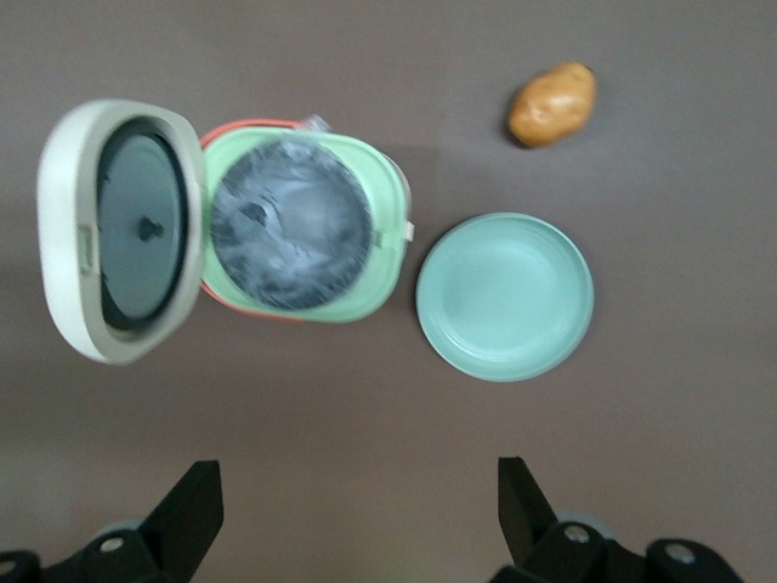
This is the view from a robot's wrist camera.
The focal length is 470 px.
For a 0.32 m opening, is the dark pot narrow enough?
Yes.
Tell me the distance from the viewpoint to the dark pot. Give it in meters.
0.38 m.
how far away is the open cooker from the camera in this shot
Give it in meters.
0.37 m.
